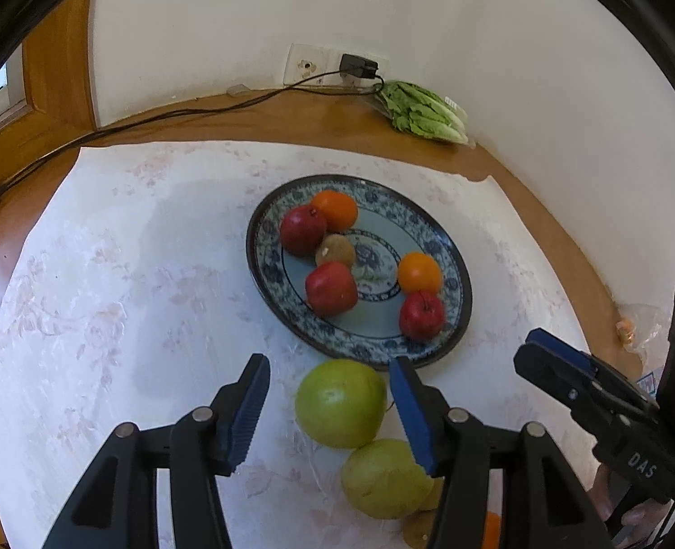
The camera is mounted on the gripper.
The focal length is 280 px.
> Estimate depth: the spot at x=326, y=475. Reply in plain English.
It's roughly 0.120 meters from the lens.
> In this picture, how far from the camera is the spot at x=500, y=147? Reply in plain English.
Around 0.556 meters.
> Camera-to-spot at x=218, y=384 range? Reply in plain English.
The camera is 0.132 meters from the spot at x=218, y=384.
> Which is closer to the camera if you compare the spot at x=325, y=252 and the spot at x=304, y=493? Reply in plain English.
The spot at x=304, y=493 is nearer the lens.
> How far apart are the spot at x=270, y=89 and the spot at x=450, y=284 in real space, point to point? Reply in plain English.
~0.455 meters
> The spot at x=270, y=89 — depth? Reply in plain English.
Close to 0.417 meters.
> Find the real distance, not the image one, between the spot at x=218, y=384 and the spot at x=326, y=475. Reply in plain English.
It comes to 0.077 meters.
